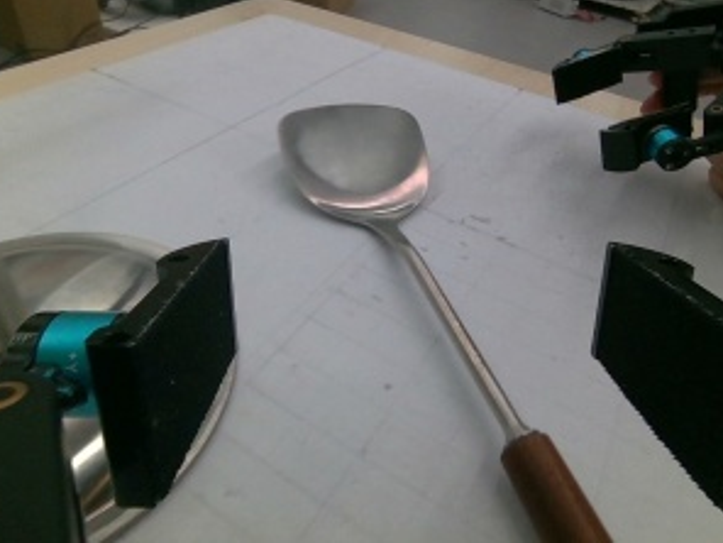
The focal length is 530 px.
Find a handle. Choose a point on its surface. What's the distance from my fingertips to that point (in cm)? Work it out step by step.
Where the fingertips would meet: pixel (409, 284), depth ≈ 11.4 cm
Handle: pixel (563, 517), depth ≈ 14.6 cm
Forward = object depth - fingertip depth = 14.6 - 11.4 = 3.2 cm
Right of the fingertips ≈ 4.5 cm
Down from the fingertips ≈ 6.7 cm
Distance = √(forward² + right² + down²) = √(3.2² + 4.5² + 6.7²) = 8.7 cm
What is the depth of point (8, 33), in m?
1.808
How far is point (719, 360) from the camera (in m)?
0.072
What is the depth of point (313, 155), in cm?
28.5
